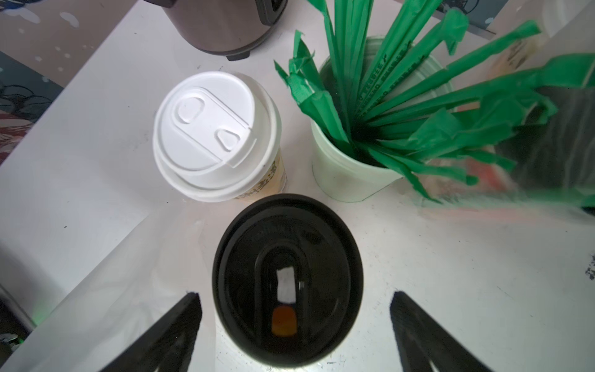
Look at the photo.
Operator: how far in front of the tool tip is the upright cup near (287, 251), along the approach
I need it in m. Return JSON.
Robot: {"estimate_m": 0.024}
